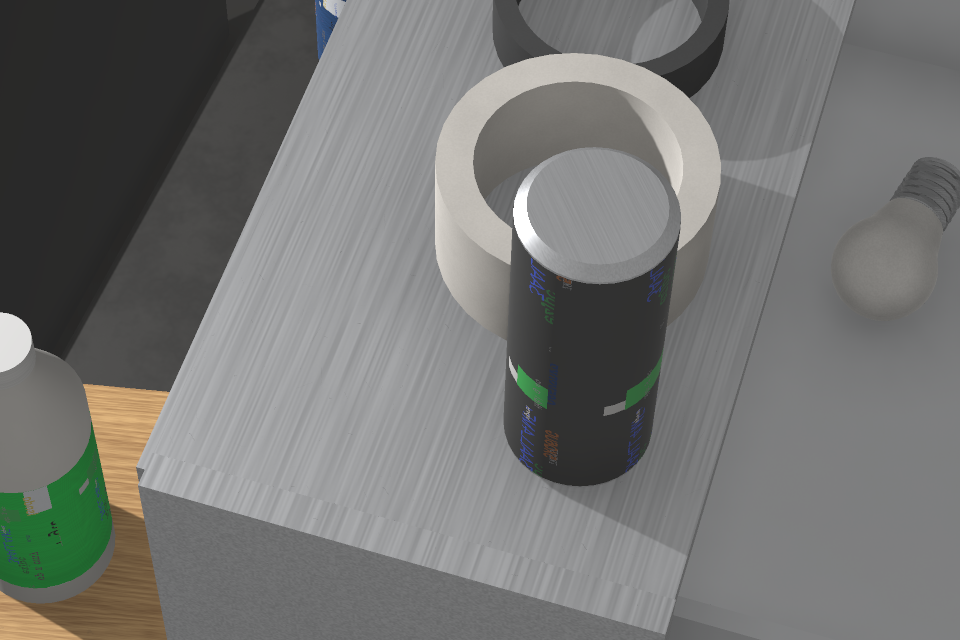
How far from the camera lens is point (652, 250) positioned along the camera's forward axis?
2.568 ft

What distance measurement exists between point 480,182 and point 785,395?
16.1cm

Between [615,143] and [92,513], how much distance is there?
0.320 m

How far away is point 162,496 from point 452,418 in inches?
4.20

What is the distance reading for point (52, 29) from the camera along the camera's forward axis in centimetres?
191.5

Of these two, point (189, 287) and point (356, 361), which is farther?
point (189, 287)

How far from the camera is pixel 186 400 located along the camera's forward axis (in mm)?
906

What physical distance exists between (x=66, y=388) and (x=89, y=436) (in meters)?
0.030

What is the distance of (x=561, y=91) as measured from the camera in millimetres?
934

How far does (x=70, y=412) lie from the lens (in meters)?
1.068

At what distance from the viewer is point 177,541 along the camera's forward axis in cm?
91.2

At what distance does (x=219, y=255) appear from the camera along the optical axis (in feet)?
4.169

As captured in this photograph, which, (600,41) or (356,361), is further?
(600,41)

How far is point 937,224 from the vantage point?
3.343ft

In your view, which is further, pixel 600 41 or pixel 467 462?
pixel 600 41

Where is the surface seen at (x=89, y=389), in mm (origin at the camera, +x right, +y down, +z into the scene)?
(-190, 34, 1223)

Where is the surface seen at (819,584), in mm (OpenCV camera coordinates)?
(130, 101, 960)

